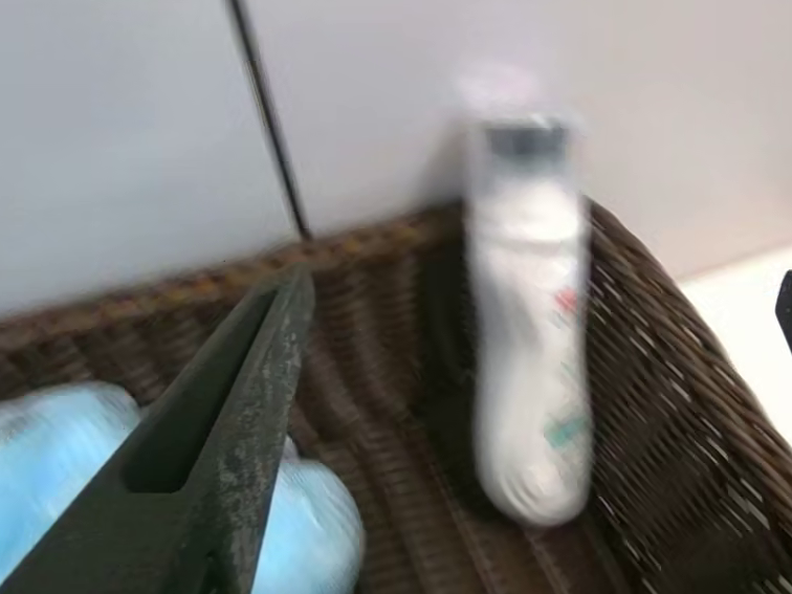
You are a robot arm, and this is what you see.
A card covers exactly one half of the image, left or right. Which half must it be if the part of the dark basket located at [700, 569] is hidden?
right
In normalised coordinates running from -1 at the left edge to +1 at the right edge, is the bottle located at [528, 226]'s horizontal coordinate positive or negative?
positive
